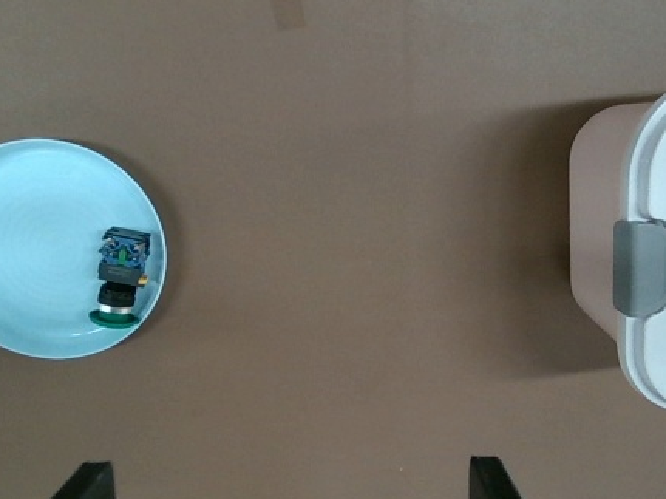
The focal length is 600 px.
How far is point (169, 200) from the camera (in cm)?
49.8
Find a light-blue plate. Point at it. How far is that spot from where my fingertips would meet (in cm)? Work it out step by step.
Where the fingertips would meet: pixel (296, 469), depth ≈ 16.4 cm
Light-blue plate: pixel (22, 217), depth ≈ 48.6 cm
Ahead = object depth - fingertip depth = 48.6 - 16.4 = 32.2 cm
Right of the fingertips ≈ -24.4 cm
Down from the fingertips ≈ -8.3 cm
Total distance = √(ahead² + right² + down²) = √(32.2² + (-24.4)² + (-8.3)²) = 41.2 cm
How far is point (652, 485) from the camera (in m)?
0.621
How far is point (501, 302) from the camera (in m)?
0.552
